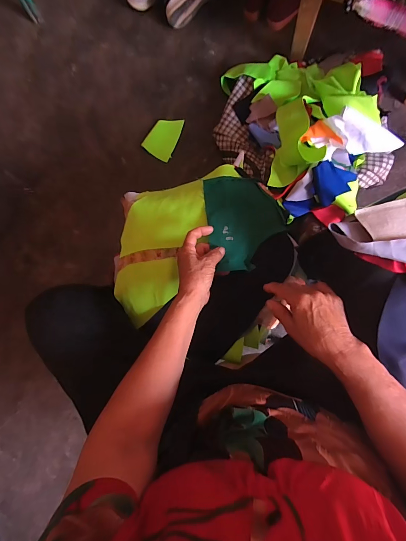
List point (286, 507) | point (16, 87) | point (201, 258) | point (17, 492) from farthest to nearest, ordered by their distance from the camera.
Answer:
point (16, 87)
point (17, 492)
point (201, 258)
point (286, 507)

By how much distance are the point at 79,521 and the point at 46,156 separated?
102.8 centimetres

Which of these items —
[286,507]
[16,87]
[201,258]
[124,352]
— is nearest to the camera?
[286,507]

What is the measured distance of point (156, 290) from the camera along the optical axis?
55.3 centimetres

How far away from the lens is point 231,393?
383 mm

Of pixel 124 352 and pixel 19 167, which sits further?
pixel 19 167

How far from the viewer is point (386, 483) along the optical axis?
12.89 inches

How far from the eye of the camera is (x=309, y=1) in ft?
2.36

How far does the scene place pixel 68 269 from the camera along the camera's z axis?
2.977 ft

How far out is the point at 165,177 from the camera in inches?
36.48

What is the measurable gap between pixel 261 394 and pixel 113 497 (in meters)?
0.19

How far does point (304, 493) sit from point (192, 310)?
0.814 feet

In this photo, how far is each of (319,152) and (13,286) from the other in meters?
0.95

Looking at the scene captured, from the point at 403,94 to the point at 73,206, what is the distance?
1.07m

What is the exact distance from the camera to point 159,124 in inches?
37.07

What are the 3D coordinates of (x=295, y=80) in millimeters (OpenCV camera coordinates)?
(270, -554, 863)

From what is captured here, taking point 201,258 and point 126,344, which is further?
point 126,344

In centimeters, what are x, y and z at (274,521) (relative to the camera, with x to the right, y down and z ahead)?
(5.3, 18.8, 22.2)

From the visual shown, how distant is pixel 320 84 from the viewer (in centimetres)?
78.7

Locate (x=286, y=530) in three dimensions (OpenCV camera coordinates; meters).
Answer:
(0.060, 0.188, 0.214)

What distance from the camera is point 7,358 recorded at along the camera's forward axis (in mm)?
897

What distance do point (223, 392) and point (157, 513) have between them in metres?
0.16

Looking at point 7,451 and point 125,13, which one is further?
point 125,13
